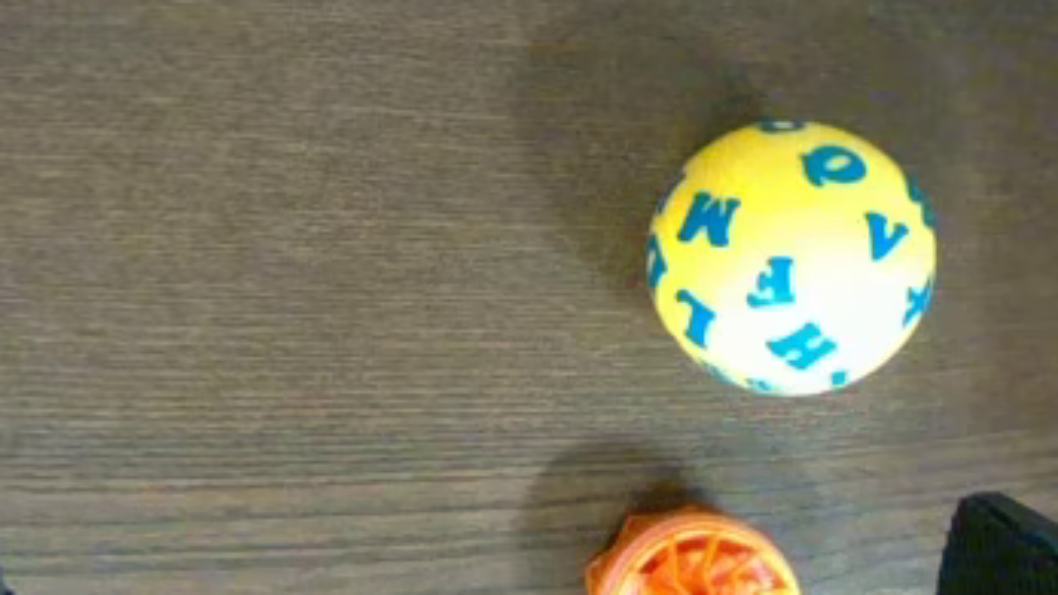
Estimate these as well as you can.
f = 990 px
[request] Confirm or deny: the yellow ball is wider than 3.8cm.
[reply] yes
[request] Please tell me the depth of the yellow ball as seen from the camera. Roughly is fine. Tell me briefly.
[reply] 21cm.
